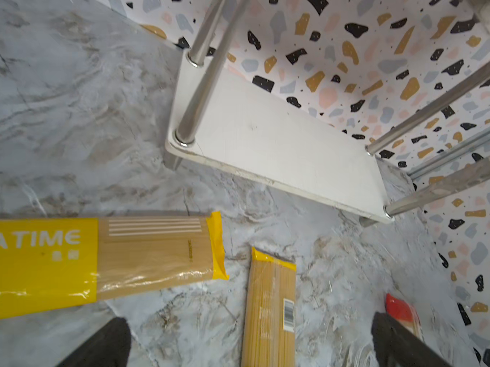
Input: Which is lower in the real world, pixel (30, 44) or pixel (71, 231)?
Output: pixel (30, 44)
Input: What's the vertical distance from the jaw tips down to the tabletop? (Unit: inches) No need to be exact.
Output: 9 inches
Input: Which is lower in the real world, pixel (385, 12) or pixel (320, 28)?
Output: pixel (320, 28)
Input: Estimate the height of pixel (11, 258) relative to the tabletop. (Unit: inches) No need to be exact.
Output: 1 inch
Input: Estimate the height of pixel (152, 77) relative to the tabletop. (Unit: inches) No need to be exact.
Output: 0 inches
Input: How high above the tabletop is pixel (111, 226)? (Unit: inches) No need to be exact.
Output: 1 inch
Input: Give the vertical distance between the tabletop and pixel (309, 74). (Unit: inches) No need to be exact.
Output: 3 inches
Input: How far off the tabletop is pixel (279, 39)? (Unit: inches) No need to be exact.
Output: 4 inches
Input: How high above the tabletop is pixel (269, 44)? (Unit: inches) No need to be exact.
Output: 3 inches
